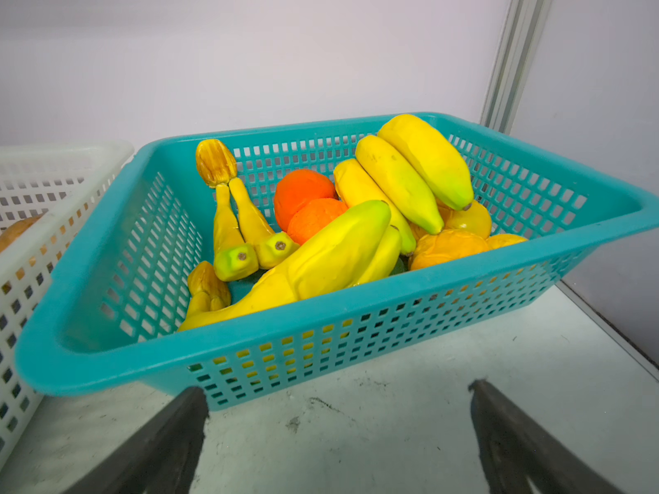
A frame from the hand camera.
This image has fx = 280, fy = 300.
As for the surface at (529, 441) and the teal basket @ (329, 342), the farther away is the teal basket @ (329, 342).
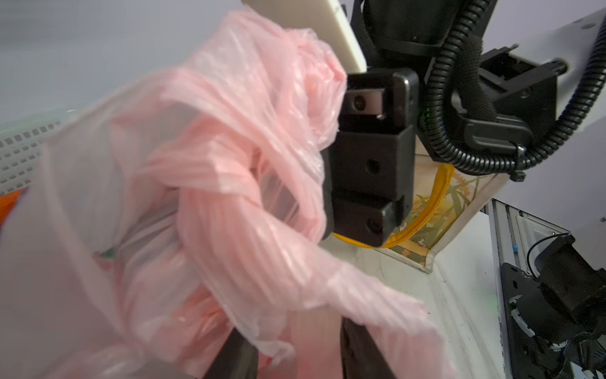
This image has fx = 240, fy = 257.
As for the surface at (228, 355) and the surface at (441, 206), the farther away is the surface at (441, 206).
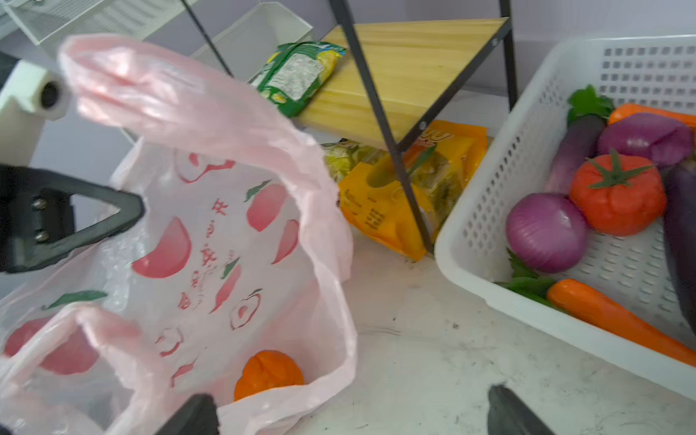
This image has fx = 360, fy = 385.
As for the surface at (185, 257) and the white basket @ (468, 246), the farther away is the white basket @ (468, 246).
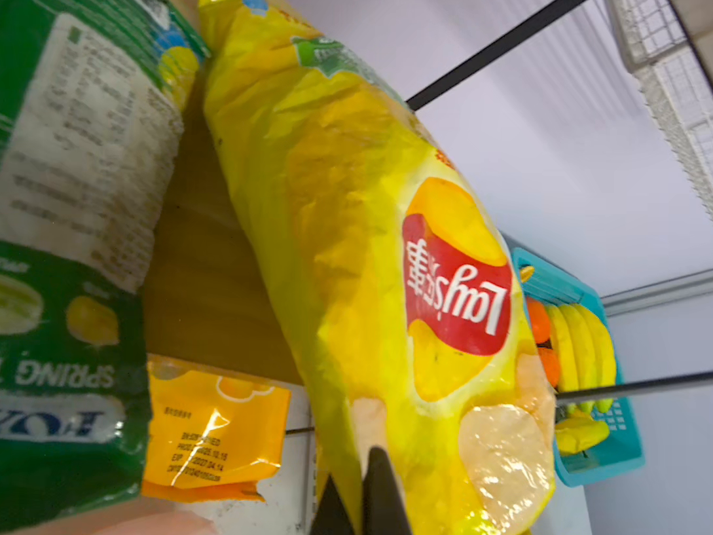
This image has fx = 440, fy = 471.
As for the surface at (691, 231) and the surface at (108, 246), the farther away is the surface at (691, 231).
